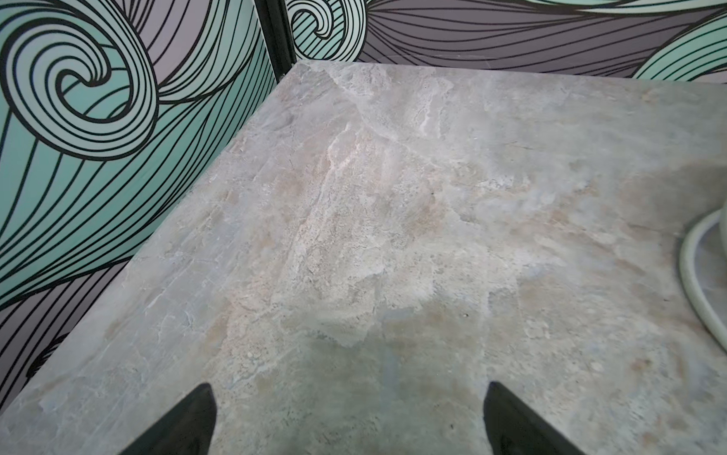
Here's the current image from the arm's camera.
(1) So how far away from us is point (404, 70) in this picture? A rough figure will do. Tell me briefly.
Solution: Along the camera's viewing axis, point (404, 70) is 15 inches out.
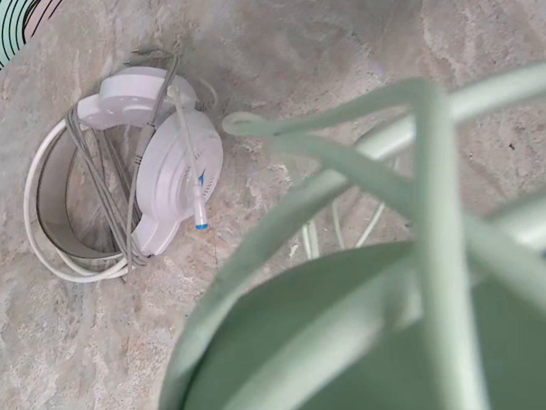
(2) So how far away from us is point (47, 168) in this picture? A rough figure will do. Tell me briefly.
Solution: Along the camera's viewing axis, point (47, 168) is 15 inches out.
